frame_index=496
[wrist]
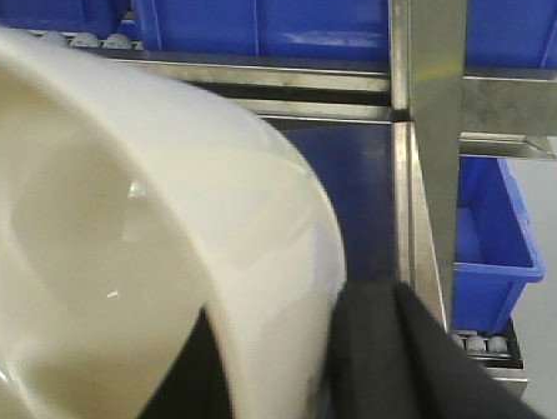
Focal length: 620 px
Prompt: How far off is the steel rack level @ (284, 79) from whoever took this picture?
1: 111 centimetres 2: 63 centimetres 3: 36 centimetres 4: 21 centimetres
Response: 2

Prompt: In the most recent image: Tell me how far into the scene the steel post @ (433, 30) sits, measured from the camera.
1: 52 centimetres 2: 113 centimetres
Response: 1

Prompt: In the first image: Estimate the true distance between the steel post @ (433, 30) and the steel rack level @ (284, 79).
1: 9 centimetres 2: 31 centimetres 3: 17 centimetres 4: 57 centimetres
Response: 3

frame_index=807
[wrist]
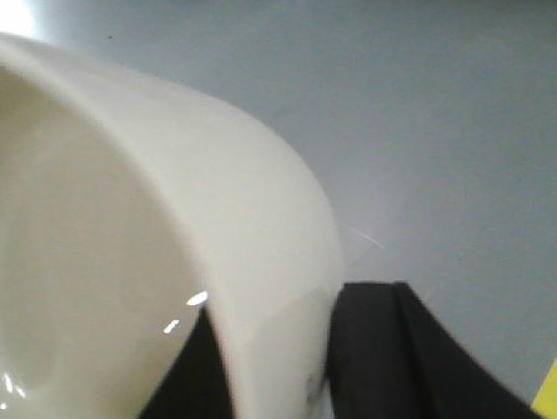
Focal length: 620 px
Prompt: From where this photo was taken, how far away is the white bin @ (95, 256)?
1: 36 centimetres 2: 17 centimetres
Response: 2

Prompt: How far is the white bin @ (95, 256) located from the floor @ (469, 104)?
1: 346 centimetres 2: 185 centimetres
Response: 2

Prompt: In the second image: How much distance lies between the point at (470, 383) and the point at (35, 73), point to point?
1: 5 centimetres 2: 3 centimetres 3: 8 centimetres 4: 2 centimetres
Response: 3

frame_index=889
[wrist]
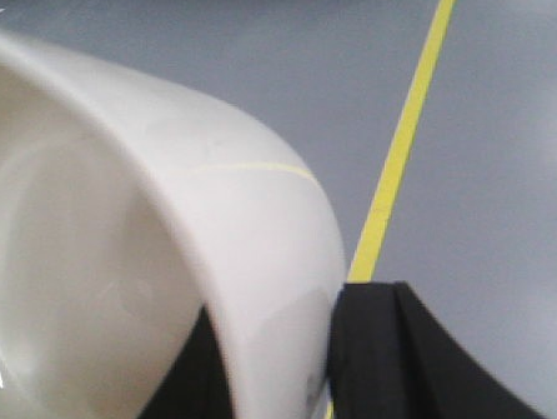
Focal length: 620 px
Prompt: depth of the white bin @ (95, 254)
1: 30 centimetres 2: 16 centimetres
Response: 2

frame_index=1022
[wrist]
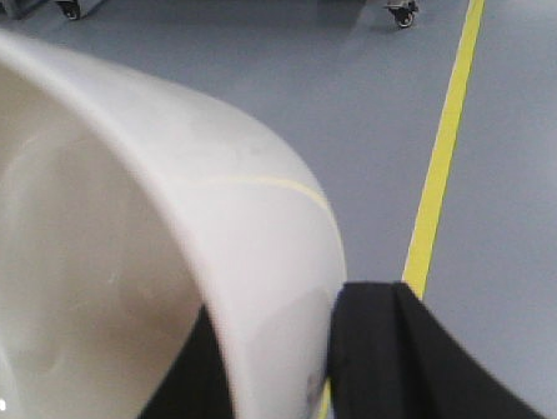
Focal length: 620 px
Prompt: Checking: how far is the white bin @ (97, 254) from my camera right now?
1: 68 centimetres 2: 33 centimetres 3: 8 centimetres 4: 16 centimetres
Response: 4

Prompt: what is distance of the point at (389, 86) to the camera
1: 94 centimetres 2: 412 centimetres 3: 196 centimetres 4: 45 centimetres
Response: 3

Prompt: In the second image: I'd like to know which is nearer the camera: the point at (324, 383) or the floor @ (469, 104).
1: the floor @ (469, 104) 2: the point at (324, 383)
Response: 2

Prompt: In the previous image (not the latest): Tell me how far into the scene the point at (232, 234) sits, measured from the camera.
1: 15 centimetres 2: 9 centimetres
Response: 2

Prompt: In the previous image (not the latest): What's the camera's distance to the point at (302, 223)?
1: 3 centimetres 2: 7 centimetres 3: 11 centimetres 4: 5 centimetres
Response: 3

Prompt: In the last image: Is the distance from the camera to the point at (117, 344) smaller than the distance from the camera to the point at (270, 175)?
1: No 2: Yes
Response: 1

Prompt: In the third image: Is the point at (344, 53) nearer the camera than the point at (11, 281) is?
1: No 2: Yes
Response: 1

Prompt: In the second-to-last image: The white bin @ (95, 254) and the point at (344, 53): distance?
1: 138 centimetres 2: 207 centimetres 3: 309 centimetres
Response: 2

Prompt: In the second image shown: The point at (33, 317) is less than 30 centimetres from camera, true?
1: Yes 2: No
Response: 1

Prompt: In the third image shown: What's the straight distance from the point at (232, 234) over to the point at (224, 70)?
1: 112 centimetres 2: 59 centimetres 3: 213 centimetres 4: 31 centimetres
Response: 3

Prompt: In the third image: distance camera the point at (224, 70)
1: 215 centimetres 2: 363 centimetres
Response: 1

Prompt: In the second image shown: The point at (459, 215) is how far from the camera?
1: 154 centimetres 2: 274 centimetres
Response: 1

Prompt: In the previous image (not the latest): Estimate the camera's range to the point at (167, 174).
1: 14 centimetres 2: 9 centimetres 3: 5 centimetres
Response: 2

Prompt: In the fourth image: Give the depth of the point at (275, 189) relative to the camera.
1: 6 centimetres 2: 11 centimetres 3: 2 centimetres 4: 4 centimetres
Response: 2

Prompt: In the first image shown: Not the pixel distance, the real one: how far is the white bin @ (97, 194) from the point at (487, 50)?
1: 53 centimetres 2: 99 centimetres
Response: 1

